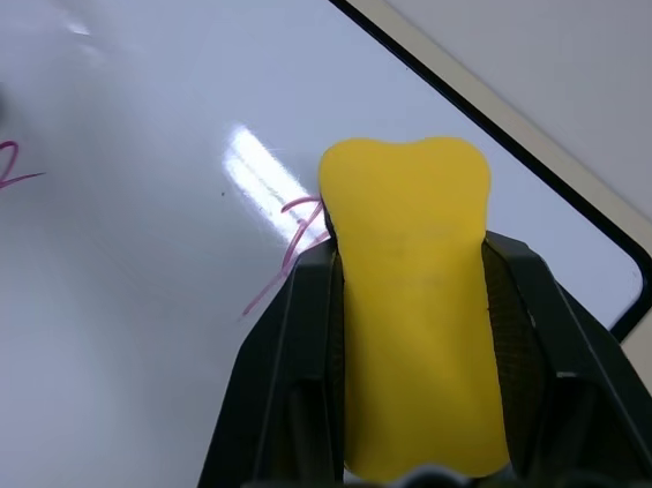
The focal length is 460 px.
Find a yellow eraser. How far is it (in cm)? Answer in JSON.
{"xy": [406, 204], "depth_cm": 9.8}
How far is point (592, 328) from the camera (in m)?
0.068
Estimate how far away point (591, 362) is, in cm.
6.3
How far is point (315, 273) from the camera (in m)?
0.079
